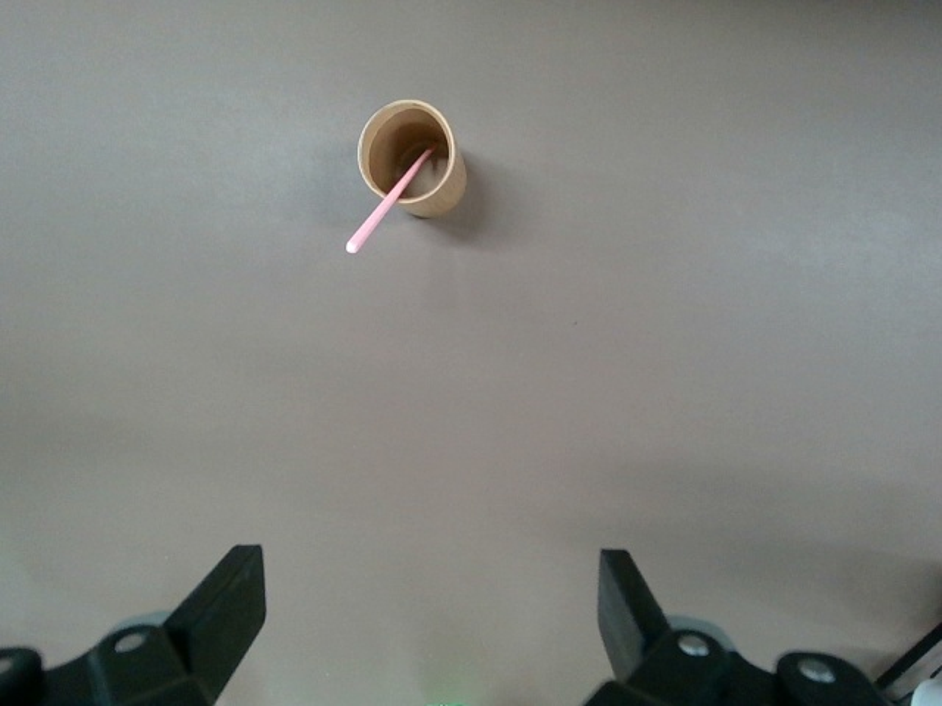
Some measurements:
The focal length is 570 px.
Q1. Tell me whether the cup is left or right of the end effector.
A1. left

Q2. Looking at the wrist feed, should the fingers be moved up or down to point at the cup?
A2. up

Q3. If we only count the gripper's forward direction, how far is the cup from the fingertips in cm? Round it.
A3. 38 centimeters

